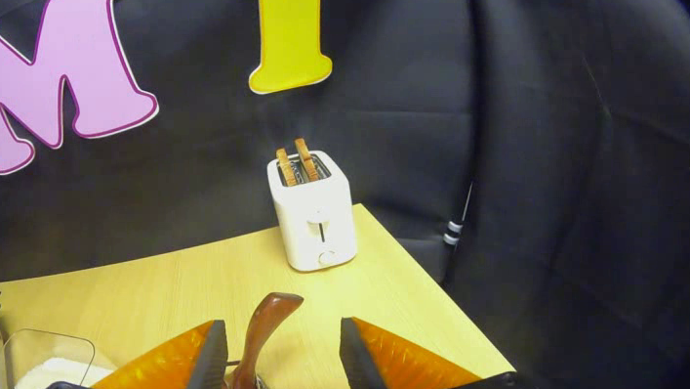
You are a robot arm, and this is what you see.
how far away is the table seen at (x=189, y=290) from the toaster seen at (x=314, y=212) approx. 27.7 cm
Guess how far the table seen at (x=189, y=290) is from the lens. approx. 47.7 cm
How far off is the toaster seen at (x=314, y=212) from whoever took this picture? approx. 45.1 cm
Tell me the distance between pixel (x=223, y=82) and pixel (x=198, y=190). approx. 23.3 cm
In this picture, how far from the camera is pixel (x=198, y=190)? approx. 53.7 cm
